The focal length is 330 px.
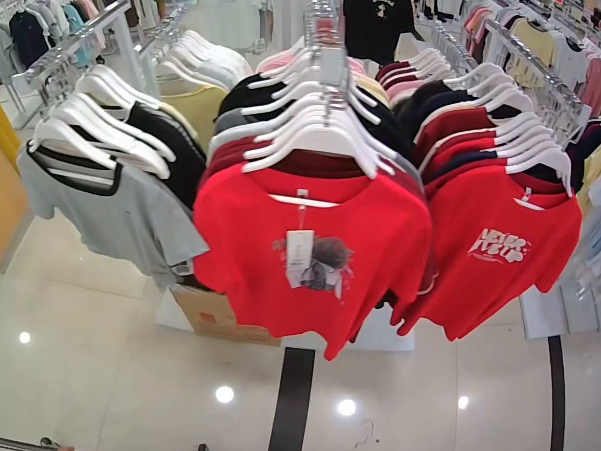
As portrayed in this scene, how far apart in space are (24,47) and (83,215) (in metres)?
2.17

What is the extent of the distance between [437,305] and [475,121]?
17.97 inches

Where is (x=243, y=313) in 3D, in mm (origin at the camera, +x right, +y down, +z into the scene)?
(-139, 227, 824)

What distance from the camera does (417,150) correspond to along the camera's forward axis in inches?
27.56

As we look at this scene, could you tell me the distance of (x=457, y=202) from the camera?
0.57m

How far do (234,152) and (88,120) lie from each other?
262mm

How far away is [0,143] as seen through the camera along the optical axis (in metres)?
1.42

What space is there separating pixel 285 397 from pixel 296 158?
1.17 metres

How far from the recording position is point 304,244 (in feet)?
1.97

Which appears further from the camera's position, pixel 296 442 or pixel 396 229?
pixel 296 442

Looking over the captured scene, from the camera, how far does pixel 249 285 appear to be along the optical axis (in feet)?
2.31

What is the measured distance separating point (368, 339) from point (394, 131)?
41.90 inches

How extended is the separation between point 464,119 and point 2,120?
2.27 m

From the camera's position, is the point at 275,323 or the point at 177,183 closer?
the point at 177,183

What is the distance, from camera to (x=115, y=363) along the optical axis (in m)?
1.27

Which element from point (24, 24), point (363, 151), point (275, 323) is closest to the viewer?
point (363, 151)

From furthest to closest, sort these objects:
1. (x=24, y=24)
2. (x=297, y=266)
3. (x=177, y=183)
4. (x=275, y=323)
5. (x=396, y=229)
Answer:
(x=24, y=24), (x=275, y=323), (x=297, y=266), (x=177, y=183), (x=396, y=229)

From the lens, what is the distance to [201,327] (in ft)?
4.13

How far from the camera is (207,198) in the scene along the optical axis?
0.53m

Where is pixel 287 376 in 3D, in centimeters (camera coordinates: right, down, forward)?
(-2.8, 66.6, 136.9)

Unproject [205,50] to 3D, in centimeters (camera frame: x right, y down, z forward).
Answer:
(-28.2, -57.2, 93.8)

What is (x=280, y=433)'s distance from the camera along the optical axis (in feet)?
4.01

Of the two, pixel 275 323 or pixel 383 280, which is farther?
pixel 275 323
